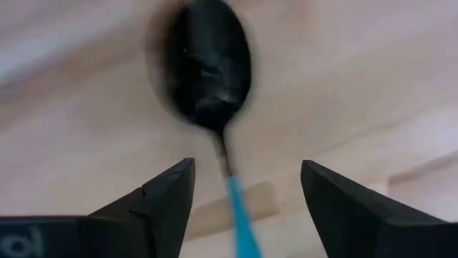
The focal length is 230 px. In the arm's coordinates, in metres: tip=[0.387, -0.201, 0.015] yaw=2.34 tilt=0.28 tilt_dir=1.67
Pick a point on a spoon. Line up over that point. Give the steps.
Spoon: pixel (207, 59)
Going straight down, the gripper lands at: (244, 155)
Offset right in the image ~ -0.018 m
Offset up in the image ~ 0.052 m
Image right, in the arm's axes = (cos(yaw), sin(yaw)) = (cos(2.34), sin(2.34)) = (-0.696, 0.718)
Image up, in the arm's axes = (-sin(yaw), cos(yaw)) = (-0.718, -0.696)
Move = offset right * image right + offset up * image up = -0.018 * (-0.696, 0.718) + 0.052 * (-0.718, -0.696) = (-0.025, -0.049) m
New position = tip + move = (0.387, -0.201) + (-0.025, -0.049) = (0.362, -0.250) m
Length of the move = sqrt((-0.025)**2 + (-0.049)**2) = 0.055 m
Lined up before the move (within 0.02 m)? 0.055 >= 0.02, so no
